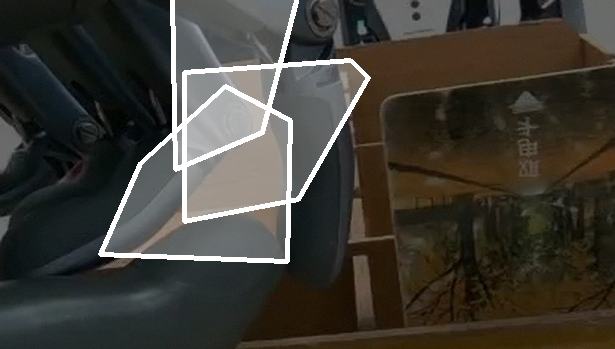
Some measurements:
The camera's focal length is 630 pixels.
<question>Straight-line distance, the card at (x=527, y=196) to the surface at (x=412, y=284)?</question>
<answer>My estimate is 2.4 centimeters.</answer>
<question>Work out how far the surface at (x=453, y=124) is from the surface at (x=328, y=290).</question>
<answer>Roughly 4.2 centimeters in a straight line.</answer>
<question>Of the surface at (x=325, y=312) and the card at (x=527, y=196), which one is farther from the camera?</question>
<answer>The surface at (x=325, y=312) sits farther back.</answer>
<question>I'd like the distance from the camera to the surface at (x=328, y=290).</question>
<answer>12.0 centimeters, roughly.</answer>
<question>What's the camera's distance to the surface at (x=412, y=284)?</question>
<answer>About 10.9 centimeters.</answer>
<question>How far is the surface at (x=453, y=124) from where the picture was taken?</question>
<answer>The camera is 9.6 centimeters from the surface at (x=453, y=124).</answer>
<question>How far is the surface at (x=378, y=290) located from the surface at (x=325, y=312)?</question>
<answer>About 1.2 centimeters apart.</answer>
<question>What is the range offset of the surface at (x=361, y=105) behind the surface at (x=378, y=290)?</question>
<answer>By about 11.8 centimeters.</answer>
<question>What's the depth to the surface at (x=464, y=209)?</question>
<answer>Estimated at 10.2 centimeters.</answer>
